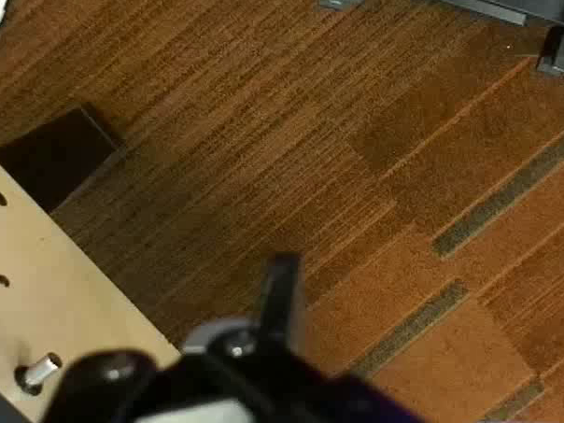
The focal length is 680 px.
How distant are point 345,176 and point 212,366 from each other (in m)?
1.239

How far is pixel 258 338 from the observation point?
0.390 feet

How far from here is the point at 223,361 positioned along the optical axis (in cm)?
11.3

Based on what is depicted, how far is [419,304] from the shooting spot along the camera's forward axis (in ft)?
4.631

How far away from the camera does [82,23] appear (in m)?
1.259

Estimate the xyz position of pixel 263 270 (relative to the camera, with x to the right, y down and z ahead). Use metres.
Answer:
(-0.034, 0.118, 1.384)

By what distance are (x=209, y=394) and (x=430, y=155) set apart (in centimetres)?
126.4

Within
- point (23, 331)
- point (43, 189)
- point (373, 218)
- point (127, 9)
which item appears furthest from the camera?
point (373, 218)

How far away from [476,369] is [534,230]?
32.8 cm

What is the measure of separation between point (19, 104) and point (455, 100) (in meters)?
0.808

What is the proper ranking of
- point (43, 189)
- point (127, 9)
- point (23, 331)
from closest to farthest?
point (23, 331), point (43, 189), point (127, 9)

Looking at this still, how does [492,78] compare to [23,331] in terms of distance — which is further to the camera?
[492,78]

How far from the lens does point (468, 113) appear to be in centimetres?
131.3

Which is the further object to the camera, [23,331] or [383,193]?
[383,193]

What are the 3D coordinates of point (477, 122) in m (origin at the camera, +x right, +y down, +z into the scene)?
(0.386, -0.175, 1.317)

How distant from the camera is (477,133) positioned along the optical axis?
1323mm

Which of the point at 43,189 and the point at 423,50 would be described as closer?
the point at 43,189

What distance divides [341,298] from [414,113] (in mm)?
404

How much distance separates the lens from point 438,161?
1336 mm

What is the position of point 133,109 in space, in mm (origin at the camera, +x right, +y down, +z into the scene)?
(-270, -189, 1299)

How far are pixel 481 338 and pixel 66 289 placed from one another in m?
0.980

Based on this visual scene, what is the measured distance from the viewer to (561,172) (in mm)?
1345

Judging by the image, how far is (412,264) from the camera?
1390mm
